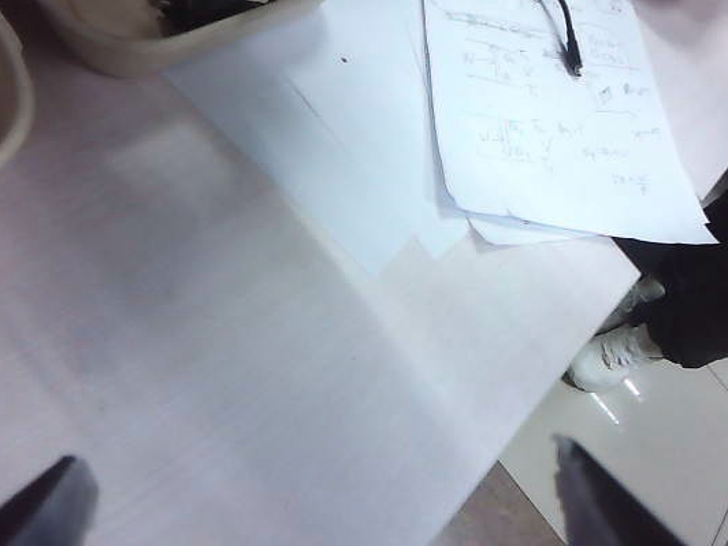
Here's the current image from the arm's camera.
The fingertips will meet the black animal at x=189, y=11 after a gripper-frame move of 9 cm to the left, 2 cm up and 27 cm forward.
